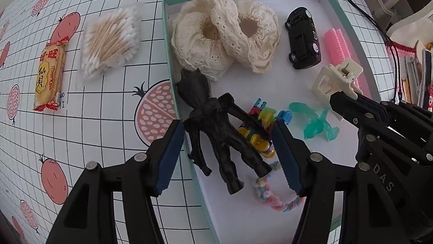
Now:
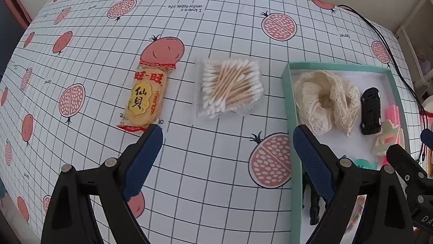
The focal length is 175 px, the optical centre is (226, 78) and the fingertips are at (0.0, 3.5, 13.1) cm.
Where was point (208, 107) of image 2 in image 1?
[85, 67]
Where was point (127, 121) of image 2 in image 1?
[37, 102]
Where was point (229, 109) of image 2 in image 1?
[103, 63]
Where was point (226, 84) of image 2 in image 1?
[100, 39]
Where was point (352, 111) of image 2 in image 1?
[265, 38]
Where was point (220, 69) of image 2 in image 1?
[97, 27]
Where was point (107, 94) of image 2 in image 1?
[31, 85]
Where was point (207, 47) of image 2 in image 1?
[98, 10]
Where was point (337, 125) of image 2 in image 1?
[238, 60]
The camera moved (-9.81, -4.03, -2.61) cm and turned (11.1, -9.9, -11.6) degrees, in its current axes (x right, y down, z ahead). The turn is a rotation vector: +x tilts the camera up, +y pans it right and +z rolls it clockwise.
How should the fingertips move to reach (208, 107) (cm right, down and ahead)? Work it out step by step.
Match in image 1: (85, 67)
Lens distortion: too large to triangulate
Depth by eye ≈ 18.7 cm
Right of the camera = (x − centre x) × depth ÷ focal length = (208 − 226) × 18.7 ÷ 175 = -1.9 cm
Down from the camera = (y − centre y) × depth ÷ focal length = (107 − 78) × 18.7 ÷ 175 = 3.1 cm
Offset = (right, down, depth) − fingertips = (-1.9, 3.1, 18.7) − (0.0, 3.5, 13.1) = (-1.9, -0.4, 5.6) cm
Would the fingertips close on that exact spot? no
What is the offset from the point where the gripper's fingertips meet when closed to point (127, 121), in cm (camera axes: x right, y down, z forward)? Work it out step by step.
Match in image 1: (37, 102)
Lens distortion: too large to triangulate
Depth by eye ≈ 17.5 cm
Right of the camera ≈ -11.5 cm
Down from the camera ≈ 5.0 cm
Offset = (right, down, depth) − fingertips = (-11.5, 5.0, 17.5) − (0.0, 3.5, 13.1) = (-11.5, 1.5, 4.4) cm
Would the fingertips close on that exact spot? no
